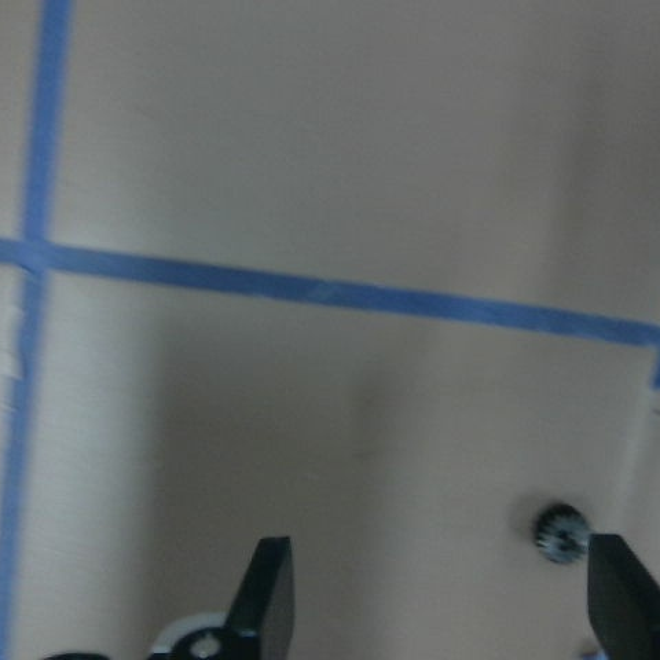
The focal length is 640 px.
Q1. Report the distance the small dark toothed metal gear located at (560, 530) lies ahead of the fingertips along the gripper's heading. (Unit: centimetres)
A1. 9.7

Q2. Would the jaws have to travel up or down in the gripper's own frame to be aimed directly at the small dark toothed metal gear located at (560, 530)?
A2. down

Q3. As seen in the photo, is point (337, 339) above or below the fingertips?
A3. above

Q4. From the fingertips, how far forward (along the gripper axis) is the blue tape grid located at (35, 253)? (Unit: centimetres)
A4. 7.8

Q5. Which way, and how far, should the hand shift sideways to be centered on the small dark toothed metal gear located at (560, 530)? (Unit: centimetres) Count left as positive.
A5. -5.7

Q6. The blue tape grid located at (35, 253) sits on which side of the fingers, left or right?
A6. left

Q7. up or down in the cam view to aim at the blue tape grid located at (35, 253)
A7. up

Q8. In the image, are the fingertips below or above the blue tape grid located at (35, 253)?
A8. below

